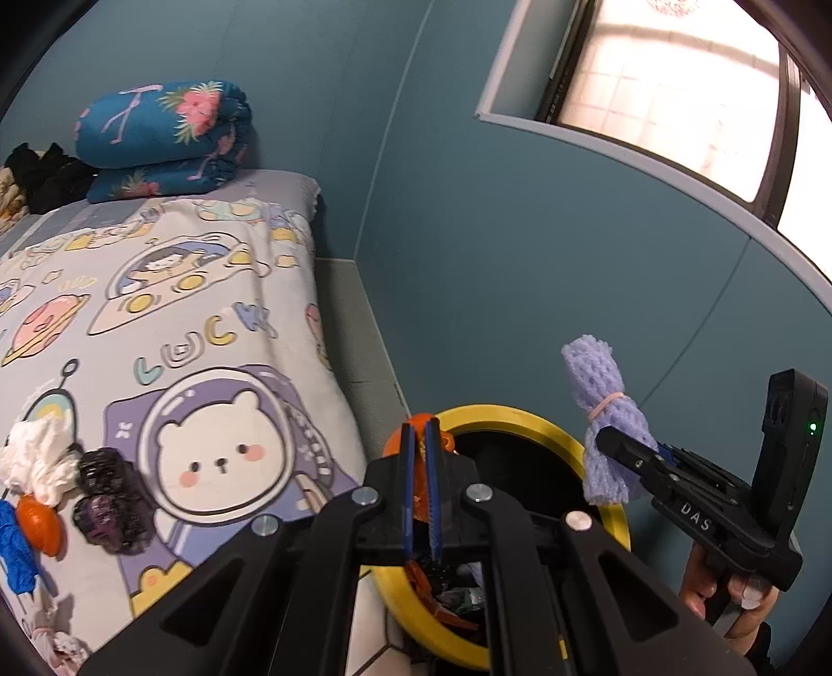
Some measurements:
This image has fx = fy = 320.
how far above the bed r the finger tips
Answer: To bring its tips level with the bed, the hand must descend 142 millimetres.
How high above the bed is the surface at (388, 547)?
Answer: Relative to the bed, the height of the surface at (388, 547) is 179 millimetres.
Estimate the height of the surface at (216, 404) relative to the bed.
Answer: The surface at (216, 404) is 0 millimetres above the bed.
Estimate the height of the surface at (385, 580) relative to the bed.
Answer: Relative to the bed, the height of the surface at (385, 580) is 16 millimetres.
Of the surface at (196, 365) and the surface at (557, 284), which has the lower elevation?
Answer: Of the surface at (196, 365) and the surface at (557, 284), the surface at (196, 365) is lower.
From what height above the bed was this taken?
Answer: The camera is 252 millimetres above the bed.
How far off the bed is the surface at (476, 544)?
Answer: Relative to the bed, the height of the surface at (476, 544) is 183 millimetres.
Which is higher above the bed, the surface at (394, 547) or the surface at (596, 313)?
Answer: Of the surface at (394, 547) and the surface at (596, 313), the surface at (394, 547) is higher.
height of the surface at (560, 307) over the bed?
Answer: Measured up from the bed, the surface at (560, 307) is at 54 millimetres.
